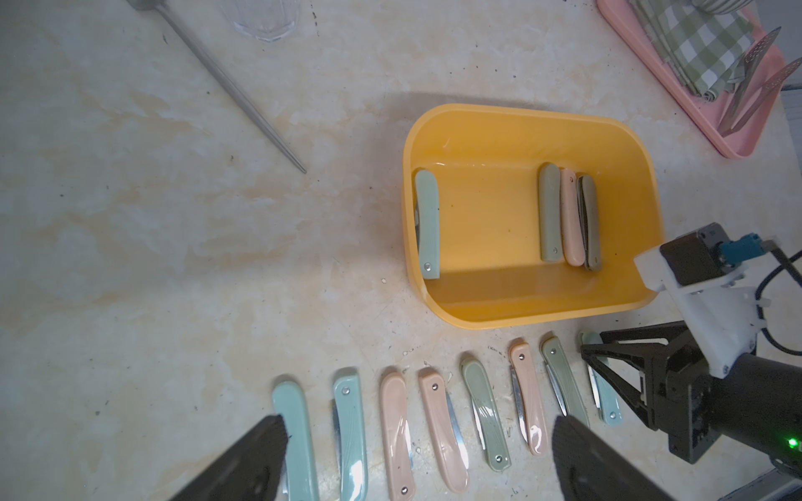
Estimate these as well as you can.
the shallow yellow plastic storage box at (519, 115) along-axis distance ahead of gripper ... 7.6 in
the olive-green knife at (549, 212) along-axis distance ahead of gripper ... 8.5 in
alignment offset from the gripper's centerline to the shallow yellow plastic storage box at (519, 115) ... right by 3.7 in / up by 3.2 in
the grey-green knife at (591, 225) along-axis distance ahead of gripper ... 8.5 in
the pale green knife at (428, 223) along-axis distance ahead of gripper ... 7.1 in
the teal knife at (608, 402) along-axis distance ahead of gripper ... 5.1 in
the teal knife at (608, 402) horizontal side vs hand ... right
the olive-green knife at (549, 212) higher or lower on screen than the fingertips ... higher
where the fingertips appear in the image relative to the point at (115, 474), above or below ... above
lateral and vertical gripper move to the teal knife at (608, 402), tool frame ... right by 8.1 in / down by 6.5 in
